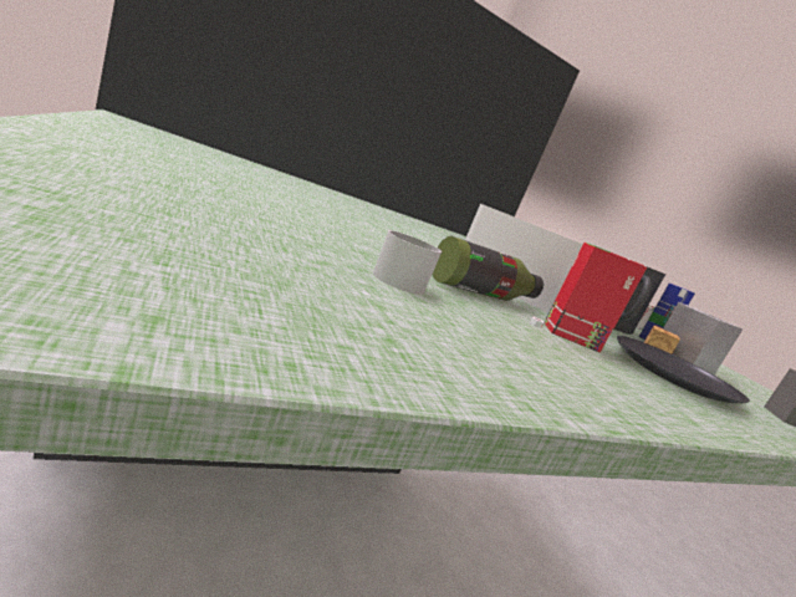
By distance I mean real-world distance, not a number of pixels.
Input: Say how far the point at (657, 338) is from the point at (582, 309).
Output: 20.6 cm
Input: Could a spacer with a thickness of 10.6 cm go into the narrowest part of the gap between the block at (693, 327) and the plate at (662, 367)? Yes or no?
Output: no
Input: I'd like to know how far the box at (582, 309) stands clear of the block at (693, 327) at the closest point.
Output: 19.2 cm
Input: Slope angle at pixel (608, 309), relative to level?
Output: 90°
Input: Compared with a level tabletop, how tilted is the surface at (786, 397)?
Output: 90°
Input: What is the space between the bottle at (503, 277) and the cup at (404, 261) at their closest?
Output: 4.5 cm
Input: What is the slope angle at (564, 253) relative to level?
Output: 90°
